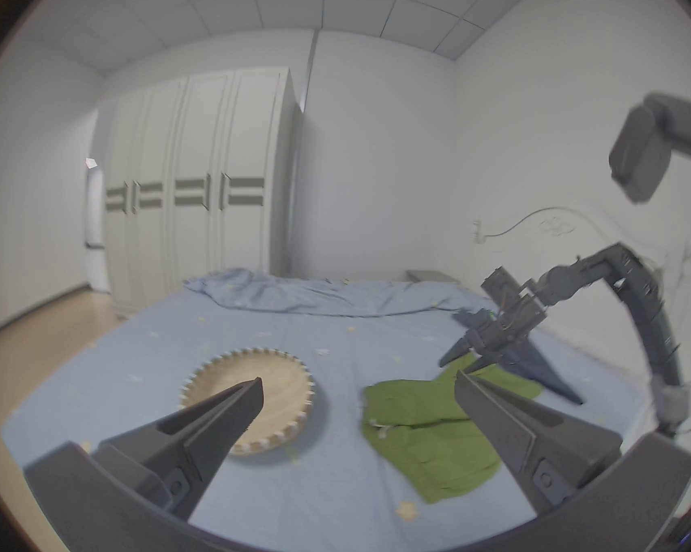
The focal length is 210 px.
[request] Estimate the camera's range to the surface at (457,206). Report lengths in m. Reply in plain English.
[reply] It's about 1.73 m away.
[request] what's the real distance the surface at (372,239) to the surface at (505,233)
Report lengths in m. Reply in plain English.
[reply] It's about 1.13 m.
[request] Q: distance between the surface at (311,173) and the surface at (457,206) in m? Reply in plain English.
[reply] About 1.35 m apart.
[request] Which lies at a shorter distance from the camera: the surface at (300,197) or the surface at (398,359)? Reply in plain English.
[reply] The surface at (398,359) is nearer.
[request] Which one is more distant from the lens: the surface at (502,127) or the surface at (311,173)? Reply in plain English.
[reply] The surface at (311,173) is deeper.
